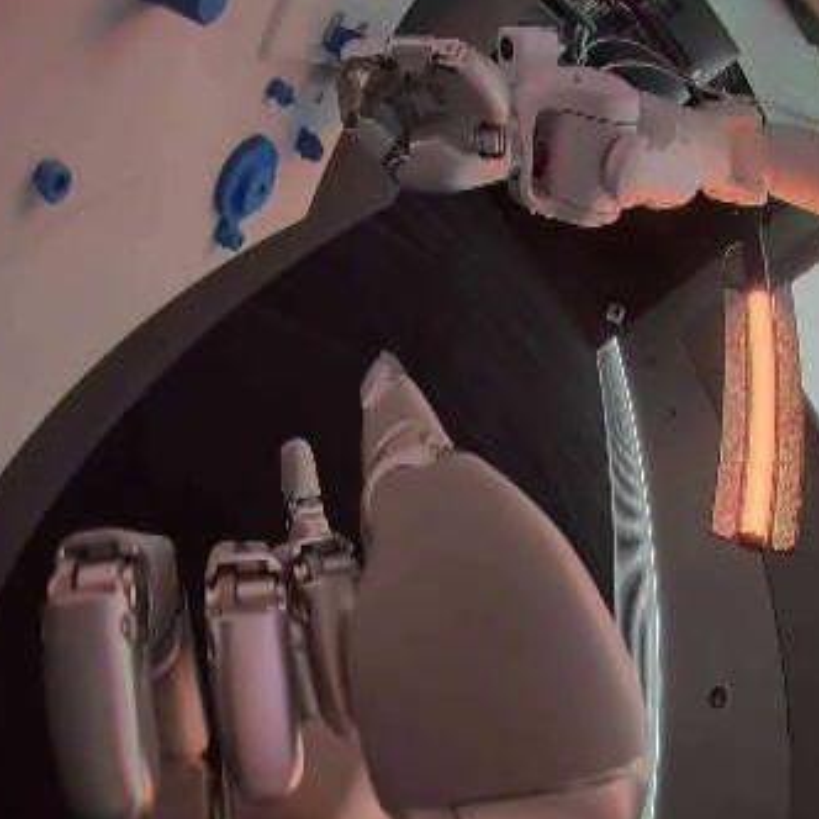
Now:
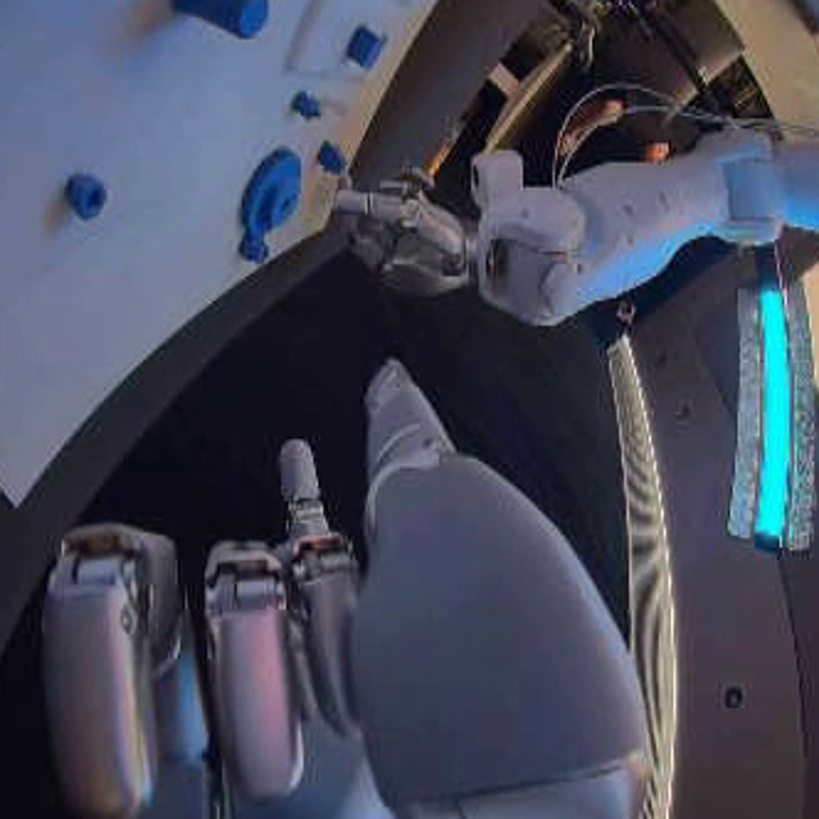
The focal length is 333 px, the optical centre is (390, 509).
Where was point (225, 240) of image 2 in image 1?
[200, 225]
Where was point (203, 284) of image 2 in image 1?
[177, 270]
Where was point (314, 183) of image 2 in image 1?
[292, 171]
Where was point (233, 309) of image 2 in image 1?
[210, 297]
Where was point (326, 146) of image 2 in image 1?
[304, 133]
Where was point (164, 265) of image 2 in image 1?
[136, 248]
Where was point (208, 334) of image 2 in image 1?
[185, 321]
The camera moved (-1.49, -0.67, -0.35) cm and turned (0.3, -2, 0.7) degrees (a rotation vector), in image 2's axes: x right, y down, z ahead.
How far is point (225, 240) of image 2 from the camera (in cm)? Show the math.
Match in image 1: (200, 225)
Lens distortion: too large to triangulate
Depth by eye ≈ 20.3 cm
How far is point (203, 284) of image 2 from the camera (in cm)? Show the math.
Match in image 1: (177, 270)
Lens distortion: too large to triangulate
Depth by eye ≈ 21.4 cm
